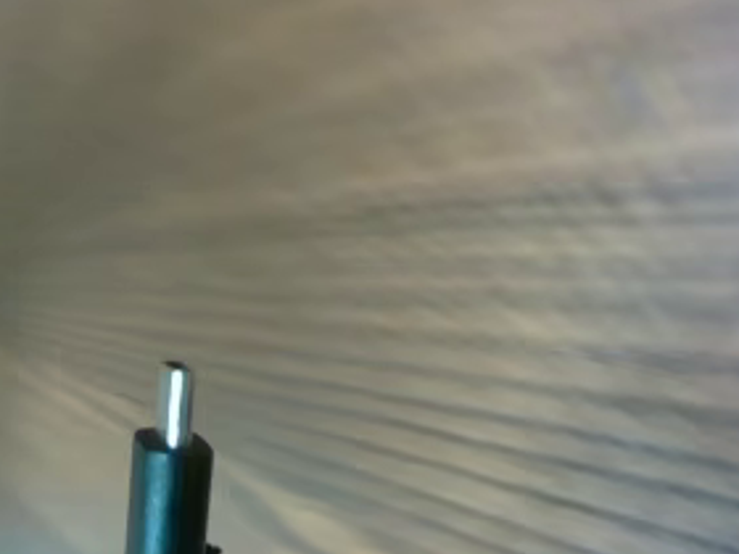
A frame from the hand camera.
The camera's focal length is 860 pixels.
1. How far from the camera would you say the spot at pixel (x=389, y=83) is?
0.180 meters
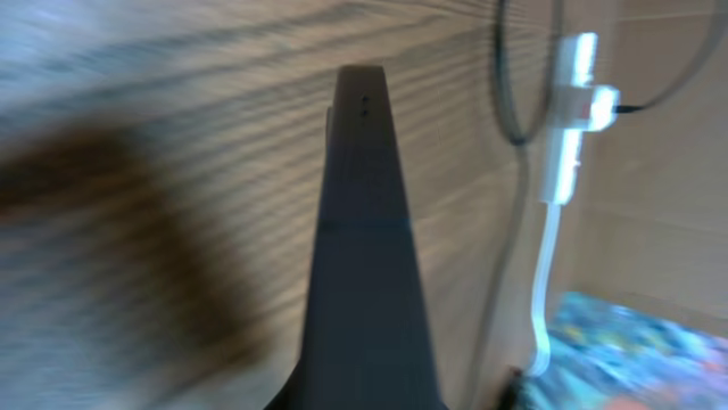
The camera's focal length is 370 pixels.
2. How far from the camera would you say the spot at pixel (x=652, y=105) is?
0.710 meters
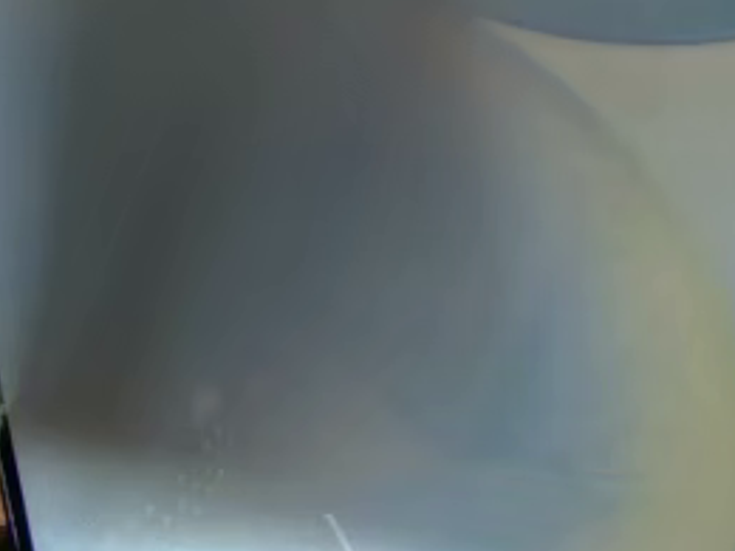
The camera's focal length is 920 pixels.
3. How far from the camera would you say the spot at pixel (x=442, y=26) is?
0.065 meters
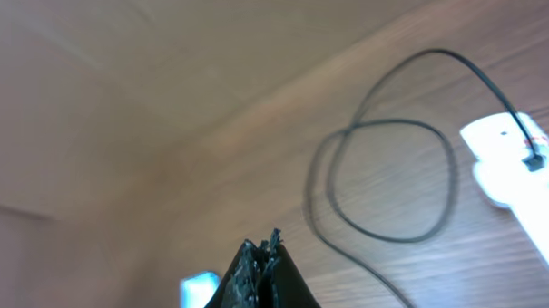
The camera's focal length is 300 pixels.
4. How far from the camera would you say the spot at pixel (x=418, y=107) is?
0.435 meters
